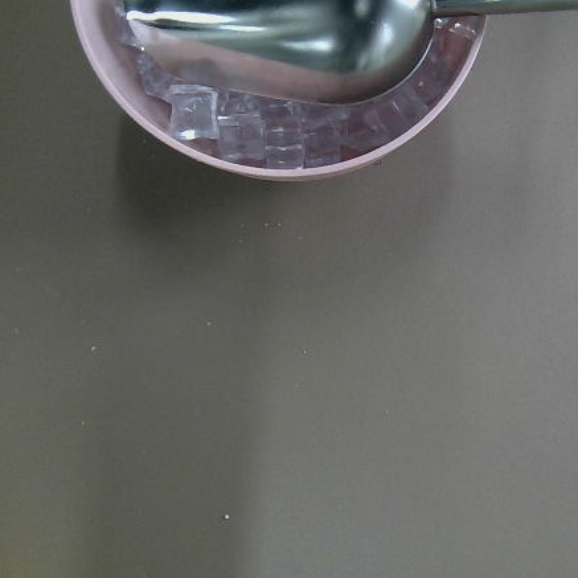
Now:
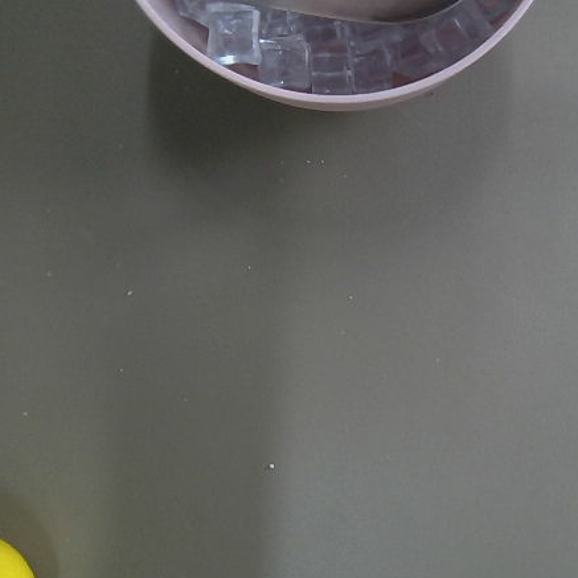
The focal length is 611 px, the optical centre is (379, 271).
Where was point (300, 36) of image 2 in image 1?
[257, 113]
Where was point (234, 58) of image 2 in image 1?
[195, 133]
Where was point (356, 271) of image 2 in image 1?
[310, 326]
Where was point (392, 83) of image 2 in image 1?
[340, 156]
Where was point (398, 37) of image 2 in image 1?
[345, 115]
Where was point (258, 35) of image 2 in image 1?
[217, 112]
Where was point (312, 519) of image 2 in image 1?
[266, 568]
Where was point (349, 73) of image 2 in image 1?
[300, 147]
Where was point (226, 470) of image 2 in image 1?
[183, 521]
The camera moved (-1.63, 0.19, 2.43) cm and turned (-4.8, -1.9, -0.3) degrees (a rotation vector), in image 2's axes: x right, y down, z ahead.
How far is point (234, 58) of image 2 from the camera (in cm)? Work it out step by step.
Same point in image 1: (195, 133)
Lens distortion: small
Corrected for the turn = (195, 133) rotated by (4.8, 1.9, 0.3) degrees = (214, 79)
Shift in y = 79 - 58 = 21 px
Pixels from centre = 79 - 271 = -192 px
Depth = (focal length × move down - pixels from centre × move ahead) / shift = (611 × 0.19 - (-192) × 2.43) / 21 = (116.09 - (-466.56)) / 21 = 582.65 / 21 = 27.7 cm
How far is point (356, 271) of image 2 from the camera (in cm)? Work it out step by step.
Same point in image 1: (310, 326)
Lens distortion: small
Corrected for the turn = (310, 326) rotated by (4.8, 1.9, 0.3) degrees = (331, 274)
Shift in x = 331 - 356 = -25 px
Pixels from centre = 331 - 379 = -48 px
Depth = (focal length × move right - pixels from centre × move ahead) / shift = (611 × (-1.63) - (-48) × 2.43) / (-25) = (-995.93 - (-116.64)) / (-25) = -879.29 / (-25) = 35.2 cm
